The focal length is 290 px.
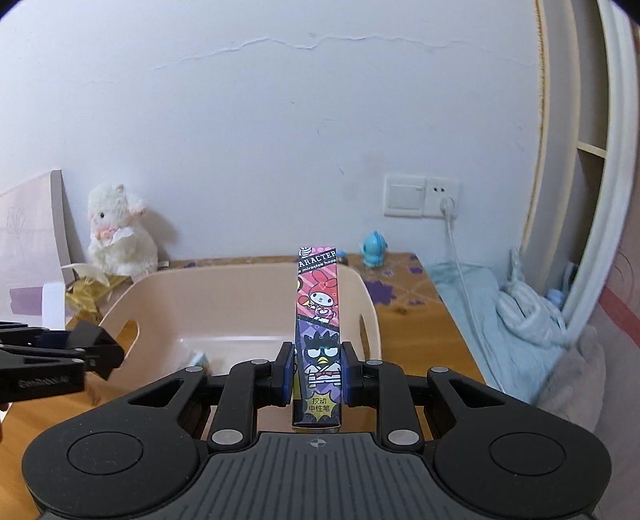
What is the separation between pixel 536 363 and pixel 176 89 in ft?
2.89

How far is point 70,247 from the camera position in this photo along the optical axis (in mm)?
617

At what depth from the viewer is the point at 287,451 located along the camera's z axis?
5.4 cm

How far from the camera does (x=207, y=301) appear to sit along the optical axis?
0.40m

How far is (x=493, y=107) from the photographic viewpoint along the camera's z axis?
0.48 m

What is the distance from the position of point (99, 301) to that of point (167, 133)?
0.36 metres

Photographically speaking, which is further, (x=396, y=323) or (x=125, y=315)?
(x=396, y=323)

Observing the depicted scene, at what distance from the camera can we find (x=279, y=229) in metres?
0.63

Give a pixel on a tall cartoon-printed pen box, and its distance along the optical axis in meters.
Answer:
[319,316], 0.143 meters

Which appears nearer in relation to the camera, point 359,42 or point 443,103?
point 359,42

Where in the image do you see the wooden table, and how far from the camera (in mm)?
(416, 320), 457 mm

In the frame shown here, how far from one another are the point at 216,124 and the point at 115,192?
0.806 feet

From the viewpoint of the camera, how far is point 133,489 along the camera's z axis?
3.6 centimetres

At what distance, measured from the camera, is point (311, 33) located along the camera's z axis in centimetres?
42.1

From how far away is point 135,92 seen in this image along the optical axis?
453 millimetres

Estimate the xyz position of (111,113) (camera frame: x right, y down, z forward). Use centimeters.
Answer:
(-45.2, -37.4, 46.7)

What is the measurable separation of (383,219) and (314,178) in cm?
17.0

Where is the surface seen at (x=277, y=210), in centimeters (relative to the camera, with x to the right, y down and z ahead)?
(-8.0, -15.0, 61.3)

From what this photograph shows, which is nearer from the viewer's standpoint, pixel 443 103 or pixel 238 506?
pixel 238 506
